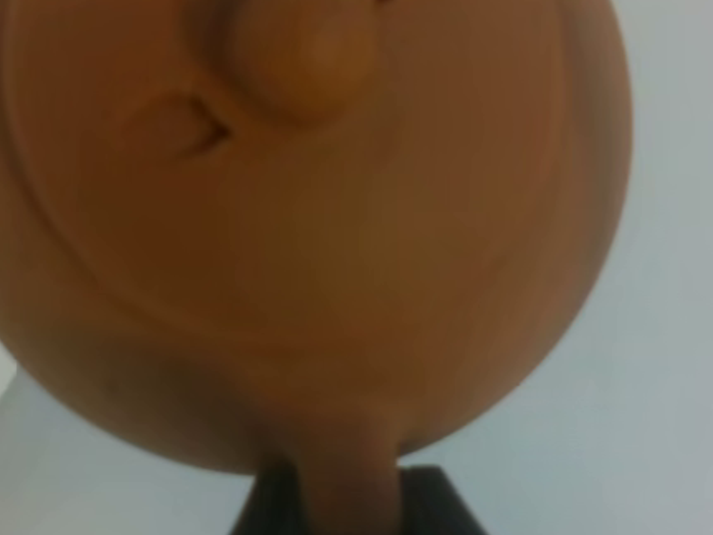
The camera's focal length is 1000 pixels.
Which is closer to where the photo was taken from, the point at (143, 284) or the point at (646, 448)? -> The point at (143, 284).
What's the camera depth reading for the point at (136, 489), in centimetres? -> Around 43.2cm.
Not the pixel distance, the real one: how far is the point at (136, 489) from the point at (260, 173), in centimetres? -> Around 34.2cm.
What's farther from the viewpoint: the point at (260, 173) or the point at (0, 376)? -> The point at (0, 376).
Depth to the point at (425, 48), please. In centimetres, please. -> Around 12.4cm.
